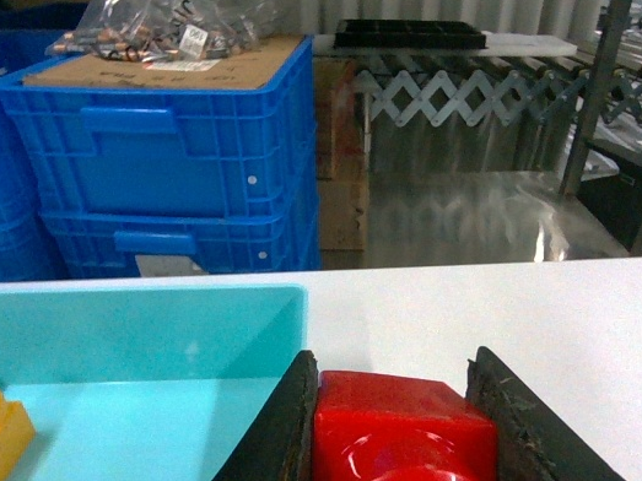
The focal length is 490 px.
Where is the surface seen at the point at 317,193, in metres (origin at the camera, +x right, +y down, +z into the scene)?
(-0.008, -0.094, 1.003)

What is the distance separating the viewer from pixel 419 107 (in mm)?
1456

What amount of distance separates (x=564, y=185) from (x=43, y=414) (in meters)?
1.327

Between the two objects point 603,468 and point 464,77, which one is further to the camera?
point 464,77

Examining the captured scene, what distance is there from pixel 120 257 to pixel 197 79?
0.844 ft

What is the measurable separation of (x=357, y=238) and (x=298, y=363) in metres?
1.030

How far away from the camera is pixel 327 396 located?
8.6 cm

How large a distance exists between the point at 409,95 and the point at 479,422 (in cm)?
146.8

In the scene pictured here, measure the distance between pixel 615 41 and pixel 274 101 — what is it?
974 mm

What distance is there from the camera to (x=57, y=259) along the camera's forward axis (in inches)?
27.79

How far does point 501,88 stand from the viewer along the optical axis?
56.40 inches

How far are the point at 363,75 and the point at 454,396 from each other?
1402 millimetres

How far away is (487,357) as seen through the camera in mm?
89

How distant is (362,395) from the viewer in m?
0.089

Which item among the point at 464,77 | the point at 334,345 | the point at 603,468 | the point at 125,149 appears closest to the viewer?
the point at 603,468

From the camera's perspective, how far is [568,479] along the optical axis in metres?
0.064

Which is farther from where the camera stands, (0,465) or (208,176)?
(208,176)

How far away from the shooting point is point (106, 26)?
29.41 inches

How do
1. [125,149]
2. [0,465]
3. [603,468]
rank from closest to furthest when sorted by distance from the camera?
1. [603,468]
2. [0,465]
3. [125,149]

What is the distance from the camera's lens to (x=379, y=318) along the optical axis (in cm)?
53.0

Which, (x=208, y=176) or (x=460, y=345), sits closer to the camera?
(x=460, y=345)

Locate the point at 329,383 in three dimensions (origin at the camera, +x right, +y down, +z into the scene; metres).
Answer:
(0.002, 0.027, 0.091)

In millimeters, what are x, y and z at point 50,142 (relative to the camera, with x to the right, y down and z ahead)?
(-319, -115, 606)
